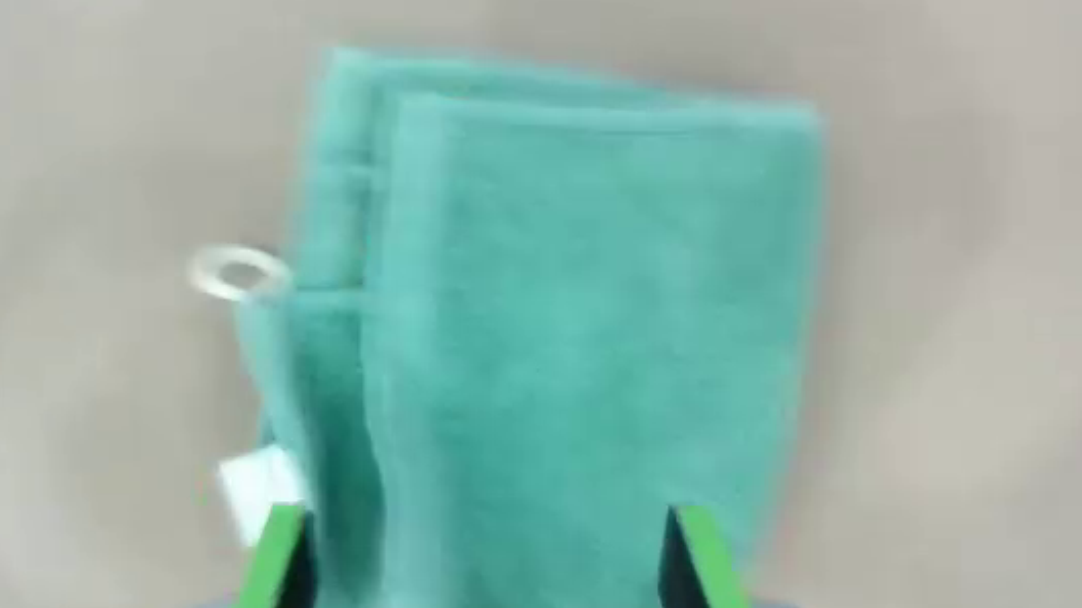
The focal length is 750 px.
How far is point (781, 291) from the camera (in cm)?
24.5
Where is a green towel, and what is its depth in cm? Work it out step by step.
Pixel: (552, 371)
Opposite edges: (243, 351), (795, 416)
Size in the image = sqrt((795 - 243)**2 + (416 - 351)**2) = 556 px
Actual size ~ 20.1 cm
Distance = focal length * actual size / size in the image = 750 * 20.1 / 556 = 27.1 cm
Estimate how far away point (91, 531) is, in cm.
29.1
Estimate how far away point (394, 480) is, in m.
0.255
